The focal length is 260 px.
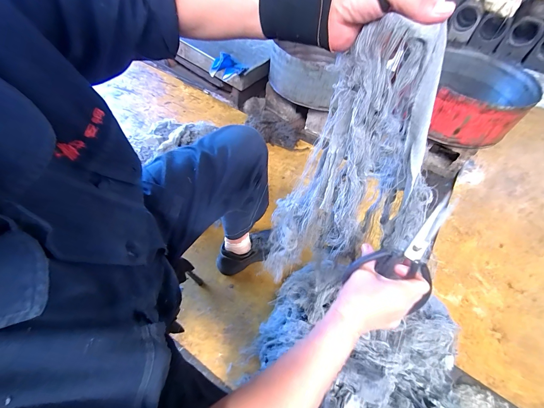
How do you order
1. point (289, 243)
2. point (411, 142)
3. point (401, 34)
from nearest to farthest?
1. point (401, 34)
2. point (411, 142)
3. point (289, 243)

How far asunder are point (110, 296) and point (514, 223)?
145.1cm

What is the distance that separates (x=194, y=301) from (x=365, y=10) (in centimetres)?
84.3

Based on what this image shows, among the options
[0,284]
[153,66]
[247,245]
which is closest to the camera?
[0,284]

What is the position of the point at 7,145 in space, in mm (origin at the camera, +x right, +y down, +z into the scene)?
(-162, -36, 158)

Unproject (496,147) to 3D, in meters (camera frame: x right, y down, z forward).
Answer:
(1.158, -0.293, 1.337)

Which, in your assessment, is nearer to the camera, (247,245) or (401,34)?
(401,34)

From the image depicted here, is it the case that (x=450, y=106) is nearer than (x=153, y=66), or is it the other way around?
(x=450, y=106)

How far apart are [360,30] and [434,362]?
876mm

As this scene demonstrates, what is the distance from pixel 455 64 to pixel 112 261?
69.77 inches

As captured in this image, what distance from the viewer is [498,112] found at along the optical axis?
948 mm

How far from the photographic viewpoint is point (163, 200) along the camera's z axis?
0.507 metres

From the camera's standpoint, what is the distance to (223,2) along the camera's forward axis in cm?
30.0

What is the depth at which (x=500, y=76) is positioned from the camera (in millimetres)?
1200

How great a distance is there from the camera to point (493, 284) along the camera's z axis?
0.932 metres

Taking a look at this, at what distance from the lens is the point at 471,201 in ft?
3.832

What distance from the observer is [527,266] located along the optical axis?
0.971 meters

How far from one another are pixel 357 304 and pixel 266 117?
1257 mm

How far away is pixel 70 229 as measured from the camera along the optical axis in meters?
0.227

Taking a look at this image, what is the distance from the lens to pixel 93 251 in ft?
0.827

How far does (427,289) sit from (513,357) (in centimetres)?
78.0

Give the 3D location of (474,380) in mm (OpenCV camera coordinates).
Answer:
(580, 505, 741)
